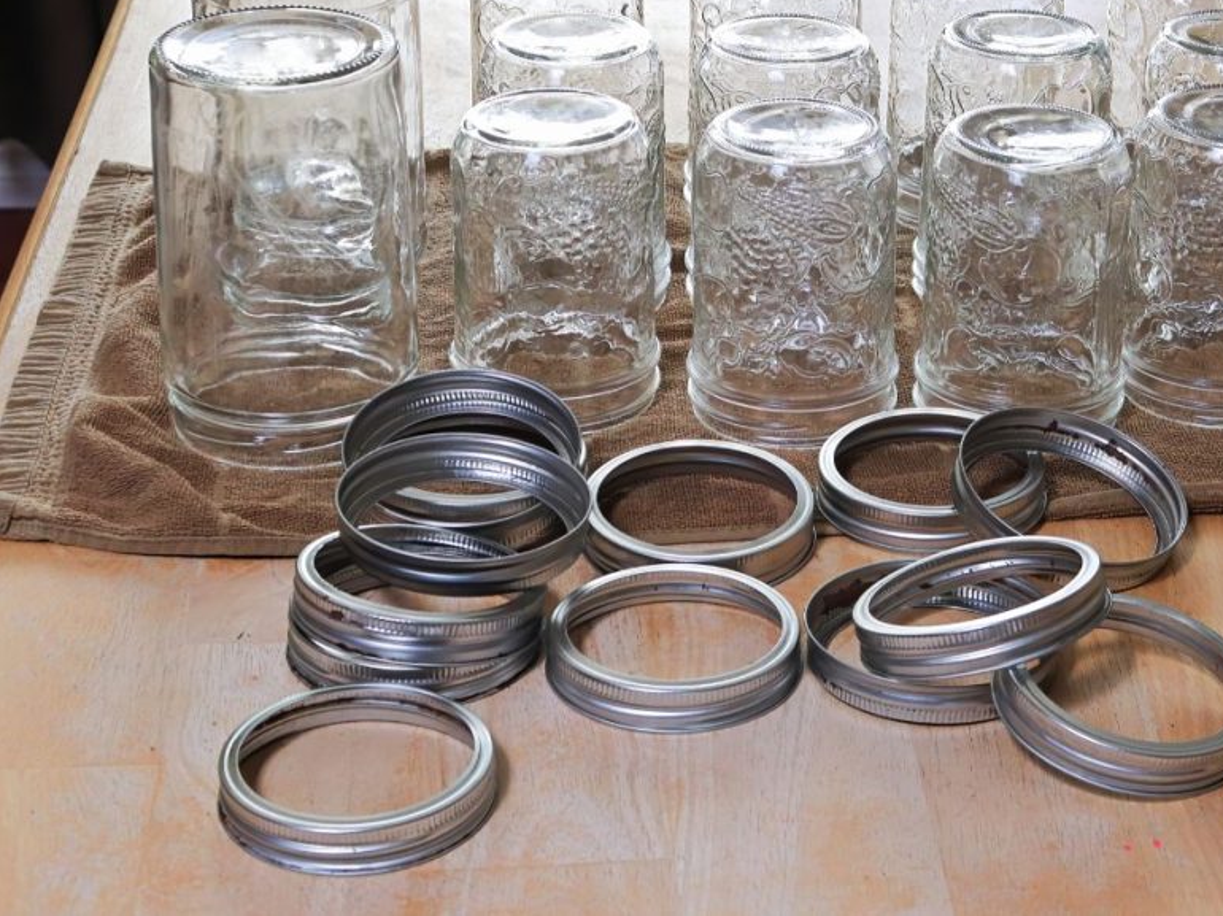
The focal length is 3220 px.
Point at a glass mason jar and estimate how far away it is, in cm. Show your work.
Pixel: (280, 229)
Endpoints: (280, 465), (283, 8)
Size in pixels = √((283 − 280)² + (465 − 8)²) = 457 px
Real size ≈ 15.2 cm
Depth = focal length × real size / size in pixels = 3220 × 15.2 / 457 = 107.1 cm
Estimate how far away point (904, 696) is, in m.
0.945
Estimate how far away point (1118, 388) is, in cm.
110.2
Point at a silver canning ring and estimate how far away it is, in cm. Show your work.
Pixel: (358, 831)
Endpoints: (218, 800), (494, 772)
Size in pixels = √((494 − 218)² + (800 − 772)²) = 277 px
Real size ≈ 7.7 cm
Depth = focal length × real size / size in pixels = 3220 × 7.7 / 277 = 89.5 cm
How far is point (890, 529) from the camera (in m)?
1.032
